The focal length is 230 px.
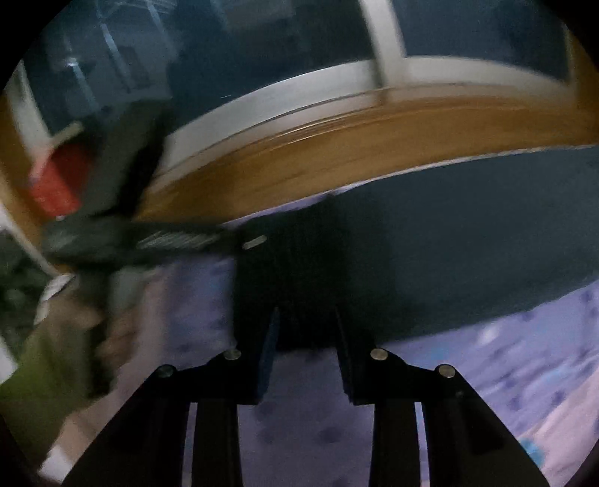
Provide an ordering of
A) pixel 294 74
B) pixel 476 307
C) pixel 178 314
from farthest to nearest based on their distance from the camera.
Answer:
pixel 294 74 → pixel 178 314 → pixel 476 307

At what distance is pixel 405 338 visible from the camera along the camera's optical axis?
11.4 cm

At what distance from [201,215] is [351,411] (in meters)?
0.246

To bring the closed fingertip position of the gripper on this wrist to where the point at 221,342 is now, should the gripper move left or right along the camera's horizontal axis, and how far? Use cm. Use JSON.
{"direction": "left", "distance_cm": 6.0}

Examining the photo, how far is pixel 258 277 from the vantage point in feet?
0.532

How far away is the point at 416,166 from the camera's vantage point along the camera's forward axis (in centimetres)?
22.3

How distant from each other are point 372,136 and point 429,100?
8.3cm

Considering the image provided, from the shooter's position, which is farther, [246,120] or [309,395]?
[246,120]

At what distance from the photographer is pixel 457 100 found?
0.568ft

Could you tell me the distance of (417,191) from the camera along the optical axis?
0.502 feet

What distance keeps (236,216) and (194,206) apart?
0.053 meters

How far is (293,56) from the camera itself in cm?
24.0

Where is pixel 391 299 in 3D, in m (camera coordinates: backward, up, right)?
(-0.127, -0.029, 0.052)

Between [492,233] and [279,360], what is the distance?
0.171 meters

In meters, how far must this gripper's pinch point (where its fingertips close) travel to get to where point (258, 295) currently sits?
0.042

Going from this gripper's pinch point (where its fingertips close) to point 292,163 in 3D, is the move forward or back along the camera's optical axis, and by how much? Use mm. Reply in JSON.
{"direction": "forward", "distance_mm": 94}

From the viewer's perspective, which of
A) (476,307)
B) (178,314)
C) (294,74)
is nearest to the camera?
(476,307)

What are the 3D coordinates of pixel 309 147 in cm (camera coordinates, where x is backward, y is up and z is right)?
(-21.4, 10.4, 0.6)

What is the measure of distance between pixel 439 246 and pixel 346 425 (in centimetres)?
12.3

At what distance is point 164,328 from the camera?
0.169 metres

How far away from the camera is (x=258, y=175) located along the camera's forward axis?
0.228 meters

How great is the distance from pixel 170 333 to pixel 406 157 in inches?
11.50

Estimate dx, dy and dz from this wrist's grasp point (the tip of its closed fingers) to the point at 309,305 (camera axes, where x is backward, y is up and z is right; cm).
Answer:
(-1.2, 0.2, 0.2)

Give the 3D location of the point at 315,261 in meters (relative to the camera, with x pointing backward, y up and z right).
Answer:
(-0.154, -0.007, 0.007)

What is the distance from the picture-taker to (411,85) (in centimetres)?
23.5

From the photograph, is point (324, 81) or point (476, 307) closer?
point (476, 307)
